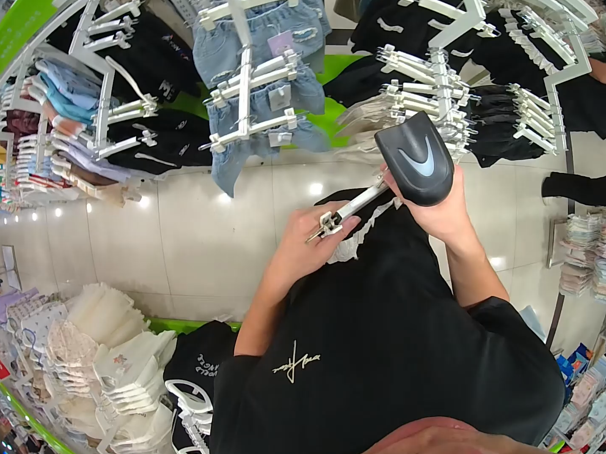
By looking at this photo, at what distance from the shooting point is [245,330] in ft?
1.439

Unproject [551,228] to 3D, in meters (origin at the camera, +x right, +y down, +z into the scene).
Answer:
(2.132, 0.033, 1.478)

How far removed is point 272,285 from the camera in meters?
0.387

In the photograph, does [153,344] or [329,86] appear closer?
[329,86]

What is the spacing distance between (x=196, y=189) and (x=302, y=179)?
68.0 cm

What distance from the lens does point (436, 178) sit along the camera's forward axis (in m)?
0.243

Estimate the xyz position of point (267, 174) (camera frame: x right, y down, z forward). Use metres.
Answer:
(-0.215, -0.309, 1.520)

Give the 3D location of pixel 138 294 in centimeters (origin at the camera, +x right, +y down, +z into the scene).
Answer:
(-125.5, 51.1, 164.2)

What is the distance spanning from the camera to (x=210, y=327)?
1172mm

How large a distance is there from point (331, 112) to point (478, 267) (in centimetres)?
113.8

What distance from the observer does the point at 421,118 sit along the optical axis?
9.36 inches

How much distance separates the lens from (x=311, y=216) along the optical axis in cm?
35.2

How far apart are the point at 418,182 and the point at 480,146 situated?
0.756m

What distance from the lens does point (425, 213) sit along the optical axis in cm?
28.3

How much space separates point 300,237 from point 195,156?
0.791 m

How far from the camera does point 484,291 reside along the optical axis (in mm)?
331

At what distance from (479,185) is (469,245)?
1431 mm

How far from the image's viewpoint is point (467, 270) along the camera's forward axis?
32.3 centimetres

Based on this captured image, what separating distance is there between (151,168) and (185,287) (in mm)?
1013
